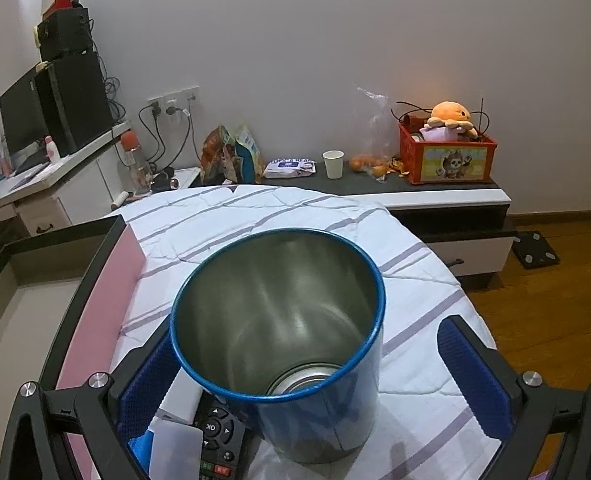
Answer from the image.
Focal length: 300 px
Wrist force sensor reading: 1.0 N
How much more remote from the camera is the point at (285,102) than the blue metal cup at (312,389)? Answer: 0.931 metres
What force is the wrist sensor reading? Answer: The wrist force sensor reads 1.0 N.
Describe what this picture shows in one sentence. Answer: A large blue-rimmed metal container sits between two gripper fingers on a striped white cloth, with a pink-sided box, a remote control and a low cabinet holding various items around it.
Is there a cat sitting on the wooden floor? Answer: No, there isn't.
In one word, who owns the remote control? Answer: Unknown
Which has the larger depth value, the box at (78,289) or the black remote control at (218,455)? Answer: the box
